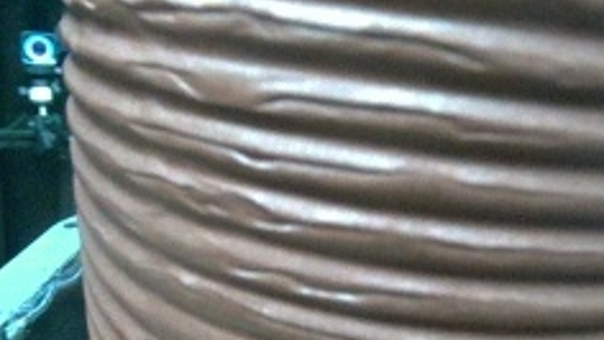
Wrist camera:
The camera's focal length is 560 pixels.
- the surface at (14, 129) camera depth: 1.3 m
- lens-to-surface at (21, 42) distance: 1.3 m
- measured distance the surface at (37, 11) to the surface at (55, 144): 0.3 m
